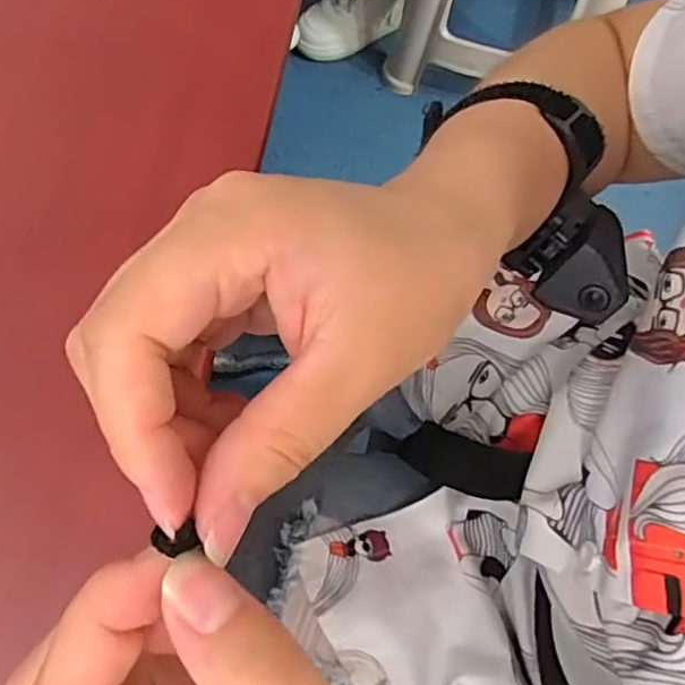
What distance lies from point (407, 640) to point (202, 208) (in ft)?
1.11

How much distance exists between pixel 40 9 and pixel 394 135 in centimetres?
103.7

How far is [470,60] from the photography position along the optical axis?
1.17 metres

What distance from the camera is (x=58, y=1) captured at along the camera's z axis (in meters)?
0.33

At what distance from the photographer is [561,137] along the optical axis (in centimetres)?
25.2

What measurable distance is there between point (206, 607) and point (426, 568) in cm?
30.6

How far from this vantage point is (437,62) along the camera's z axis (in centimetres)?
119.2

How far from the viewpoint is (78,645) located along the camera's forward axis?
0.13m

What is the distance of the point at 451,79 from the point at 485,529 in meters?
1.06

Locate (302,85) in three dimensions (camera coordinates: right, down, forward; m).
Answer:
(-0.085, -0.526, 1.261)

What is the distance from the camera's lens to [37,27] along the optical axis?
1.048 feet

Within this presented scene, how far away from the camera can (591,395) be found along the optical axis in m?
0.34

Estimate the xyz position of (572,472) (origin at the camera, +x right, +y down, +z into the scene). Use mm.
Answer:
(109, 60, 330)

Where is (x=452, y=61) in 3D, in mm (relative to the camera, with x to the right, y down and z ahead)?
(199, -531, 1182)

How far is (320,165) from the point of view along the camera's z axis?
1232 millimetres

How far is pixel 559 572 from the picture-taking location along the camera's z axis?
0.31 meters

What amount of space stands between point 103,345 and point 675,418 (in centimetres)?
20.9
